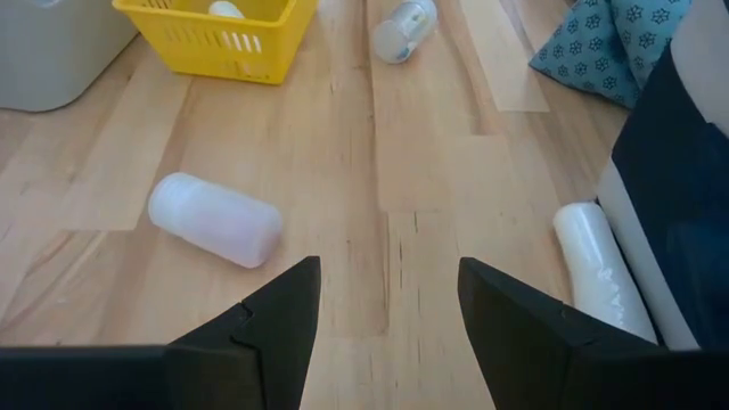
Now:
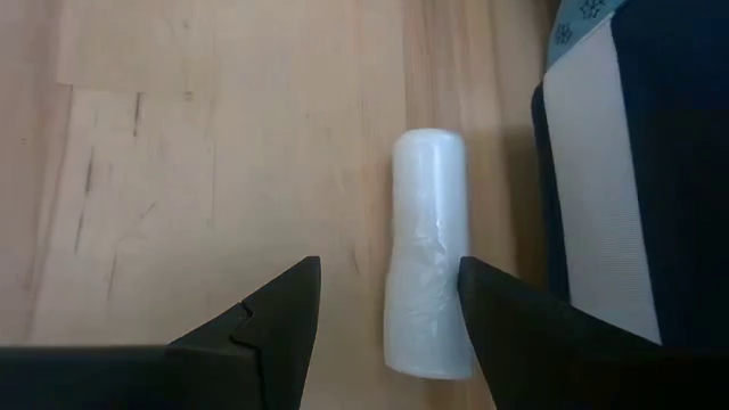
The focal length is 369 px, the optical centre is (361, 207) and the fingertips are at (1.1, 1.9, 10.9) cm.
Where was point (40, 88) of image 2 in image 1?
[375, 213]
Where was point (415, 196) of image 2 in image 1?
[577, 245]
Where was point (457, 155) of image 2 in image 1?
[599, 217]
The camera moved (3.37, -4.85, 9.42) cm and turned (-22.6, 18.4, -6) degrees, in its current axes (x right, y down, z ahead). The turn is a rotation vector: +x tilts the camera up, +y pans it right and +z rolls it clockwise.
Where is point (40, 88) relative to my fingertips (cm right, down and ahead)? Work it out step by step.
Match in image 1: (375, 213)
Lens distortion: small
Corrected for the turn = (375, 213) rotated by (22.6, -18.4, 6) degrees = (256, 51)
Disparity in x = 256 - 40 = 216 px
Pixels from centre = 256 - 361 = -105 px
Depth = (focal length * move right - pixels from centre * move ahead) / disparity = (369 * 3.37 - (-105) * 9.42) / 216 = (1243.53 - (-989.1)) / 216 = 2232.63 / 216 = 10.3 cm
Right of the camera ~ -9.1 cm
Down from the camera ~ -3.4 cm
From the fingertips = (right, down, depth) - fingertips = (-9.1, -3.4, 10.3) - (1.1, 1.9, 10.9) = (-10.2, -5.3, -0.6) cm
Between the fingers? no
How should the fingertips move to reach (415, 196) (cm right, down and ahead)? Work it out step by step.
Match in image 1: (577, 245)
Lens distortion: small
Corrected for the turn = (577, 245) rotated by (22.6, -18.4, 6) degrees = (444, 114)
Disparity in y = 114 - 196 = -82 px
Pixels from centre = 114 - 207 = -93 px
Depth = (focal length * move down - pixels from centre * move ahead) / disparity = (369 * (-4.85) - (-93) * 9.42) / (-82) = (-1789.65 - (-876.06)) / (-82) = -913.59 / (-82) = 11.1 cm
Right of the camera = (x - centre x) * depth / focal length = (415 - 361) * 11.1 / 369 = 1.6 cm
Down from the camera = (y - centre y) * depth / focal length = (196 - 207) * 11.1 / 369 = -0.3 cm
From the fingertips = (right, down, depth) - fingertips = (1.6, -0.3, 11.1) - (1.1, 1.9, 10.9) = (0.5, -2.2, 0.2) cm
Between the fingers? no
